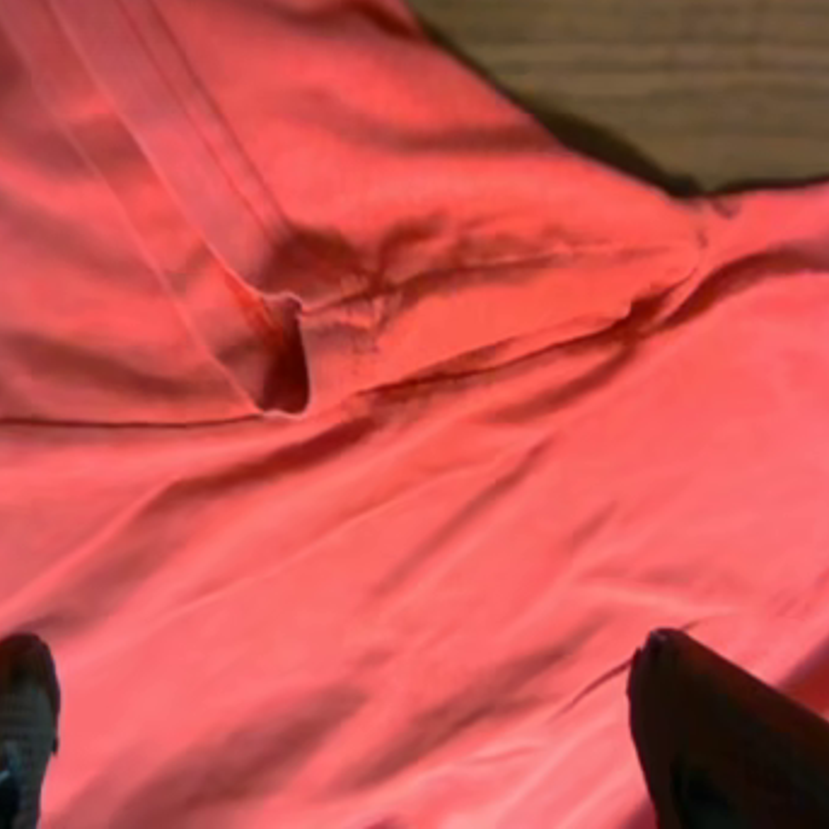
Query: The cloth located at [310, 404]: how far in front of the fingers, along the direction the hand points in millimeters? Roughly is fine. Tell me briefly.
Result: 101 millimeters along the approach axis.
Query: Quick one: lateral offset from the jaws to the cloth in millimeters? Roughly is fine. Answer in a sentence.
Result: It's 8 millimeters left.
